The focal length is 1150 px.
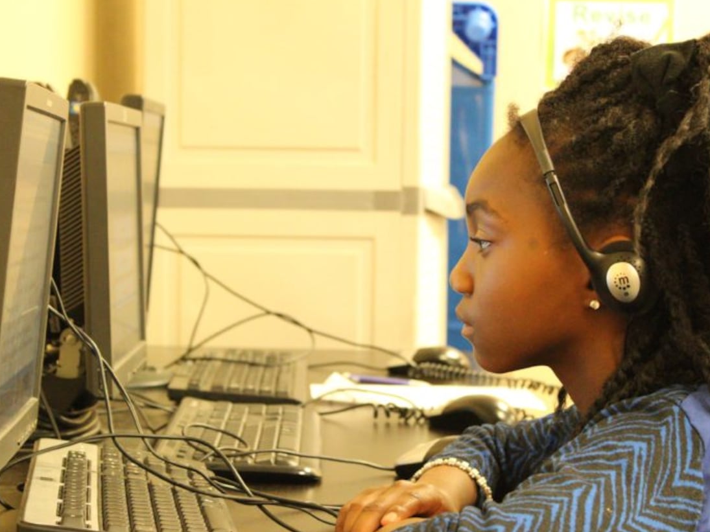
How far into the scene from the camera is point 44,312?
41.4 inches

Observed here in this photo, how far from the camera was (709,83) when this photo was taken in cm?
85

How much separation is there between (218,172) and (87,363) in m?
1.43

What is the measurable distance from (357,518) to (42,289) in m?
0.36

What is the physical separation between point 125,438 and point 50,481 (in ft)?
1.03

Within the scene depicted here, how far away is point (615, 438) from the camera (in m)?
0.80

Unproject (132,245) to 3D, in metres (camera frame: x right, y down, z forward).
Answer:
(-0.29, -0.03, 1.52)

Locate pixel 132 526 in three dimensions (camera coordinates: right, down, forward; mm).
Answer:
(-166, 194, 853)

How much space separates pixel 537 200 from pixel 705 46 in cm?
17

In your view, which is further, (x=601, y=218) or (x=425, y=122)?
(x=425, y=122)

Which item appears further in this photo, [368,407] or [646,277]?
[368,407]

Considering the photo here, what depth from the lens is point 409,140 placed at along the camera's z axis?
8.63 ft

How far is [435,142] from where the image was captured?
2864 millimetres

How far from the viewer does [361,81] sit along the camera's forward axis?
2634 mm

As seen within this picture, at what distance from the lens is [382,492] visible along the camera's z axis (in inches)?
36.4

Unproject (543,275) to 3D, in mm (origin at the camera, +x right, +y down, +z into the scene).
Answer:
(149, 8, 905)

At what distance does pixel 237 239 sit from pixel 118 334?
4.34 ft

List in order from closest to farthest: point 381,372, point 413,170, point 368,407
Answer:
point 368,407 < point 381,372 < point 413,170

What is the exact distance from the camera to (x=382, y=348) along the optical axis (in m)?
2.55

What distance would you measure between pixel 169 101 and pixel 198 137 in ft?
0.35

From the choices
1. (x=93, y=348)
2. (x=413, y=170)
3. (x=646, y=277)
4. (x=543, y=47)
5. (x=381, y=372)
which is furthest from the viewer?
(x=543, y=47)

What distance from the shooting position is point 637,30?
4.49 metres

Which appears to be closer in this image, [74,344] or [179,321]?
[74,344]
